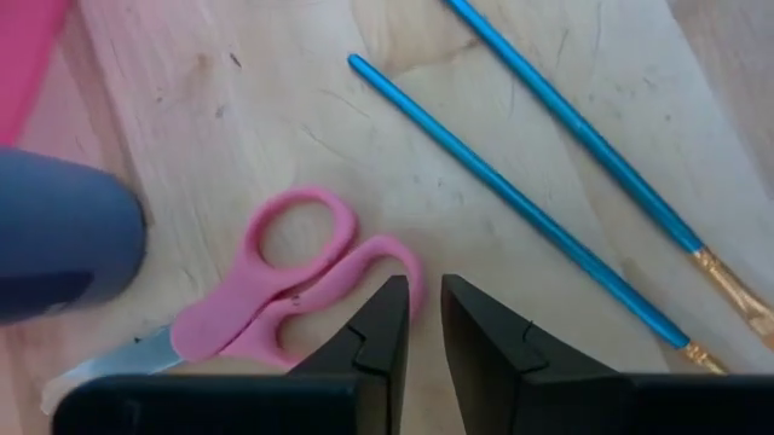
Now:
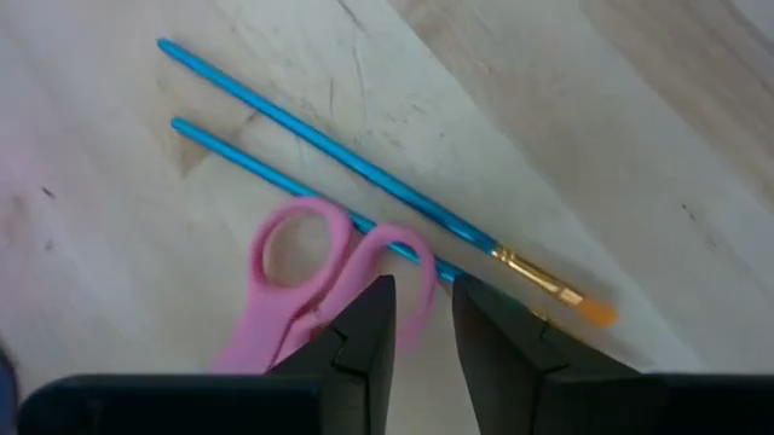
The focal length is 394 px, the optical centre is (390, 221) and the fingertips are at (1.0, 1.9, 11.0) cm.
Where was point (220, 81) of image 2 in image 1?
out of view
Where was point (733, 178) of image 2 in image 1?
out of view
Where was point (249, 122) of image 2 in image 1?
[468, 48]
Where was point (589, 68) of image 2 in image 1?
out of view
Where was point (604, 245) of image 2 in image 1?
out of view
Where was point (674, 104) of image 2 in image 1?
out of view
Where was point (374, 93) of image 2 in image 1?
[607, 55]
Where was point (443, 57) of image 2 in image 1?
[692, 39]
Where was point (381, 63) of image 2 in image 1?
[624, 28]
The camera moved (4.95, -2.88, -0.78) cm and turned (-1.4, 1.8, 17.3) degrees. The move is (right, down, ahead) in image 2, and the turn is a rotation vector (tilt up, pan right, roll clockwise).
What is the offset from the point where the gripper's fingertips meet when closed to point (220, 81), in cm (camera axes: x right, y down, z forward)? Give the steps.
Same point in image 1: out of view, so can't triangulate
Estimated depth ≈ 12.8 cm
Right of the camera = (x − centre x) × depth / focal length = (220 − 390) × 12.8 / 394 = -5.5 cm
Down from the camera = (y − centre y) × depth / focal length = (81 − 221) × 12.8 / 394 = -4.5 cm
From the fingertips = (right, down, depth) − fingertips = (-5.5, -4.5, 12.8) − (1.0, 1.9, 11.0) = (-6.5, -6.4, 1.8) cm
If I closed now, would that point be between the fingertips? no
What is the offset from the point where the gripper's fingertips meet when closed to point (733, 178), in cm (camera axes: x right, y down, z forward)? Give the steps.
Same point in image 1: out of view, so can't triangulate
Estimated depth ≈ 11.7 cm
Right of the camera = (x − centre x) × depth / focal length = (733 − 390) × 11.7 / 394 = 10.2 cm
Down from the camera = (y − centre y) × depth / focal length = (178 − 221) × 11.7 / 394 = -1.3 cm
From the fingertips = (right, down, depth) − fingertips = (10.2, -1.3, 11.7) − (1.0, 1.9, 11.0) = (9.2, -3.2, 0.7) cm
If I closed now, would that point be between the fingertips? no
